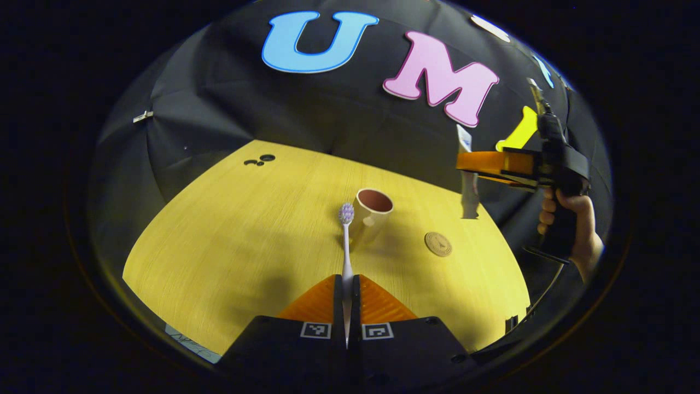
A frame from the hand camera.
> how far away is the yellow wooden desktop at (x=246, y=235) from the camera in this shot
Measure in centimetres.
Approximately 28.1cm.
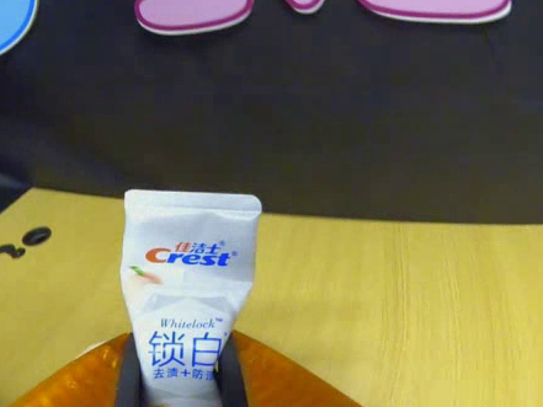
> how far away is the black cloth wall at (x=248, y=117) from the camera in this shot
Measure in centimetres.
Approximately 43.0cm.
